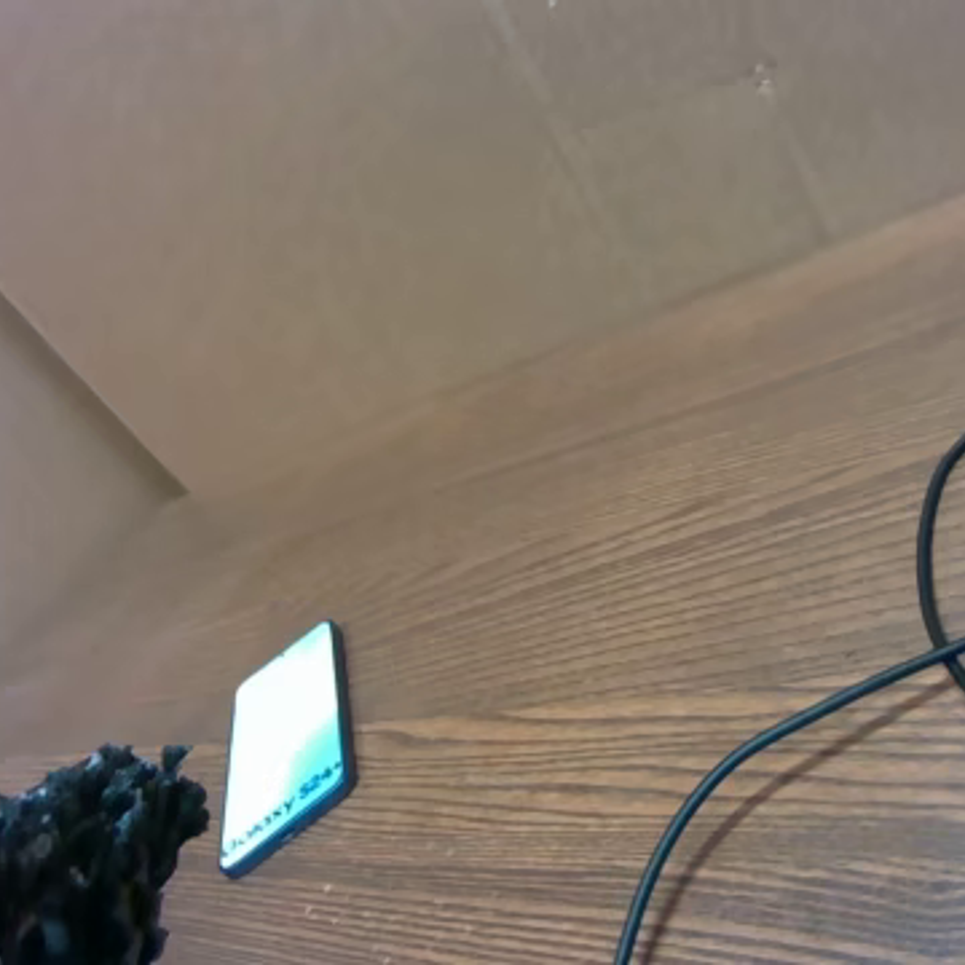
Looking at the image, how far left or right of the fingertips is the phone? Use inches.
For the phone: 6 inches to the left.
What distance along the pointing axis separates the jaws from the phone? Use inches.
About 11 inches, forward only.
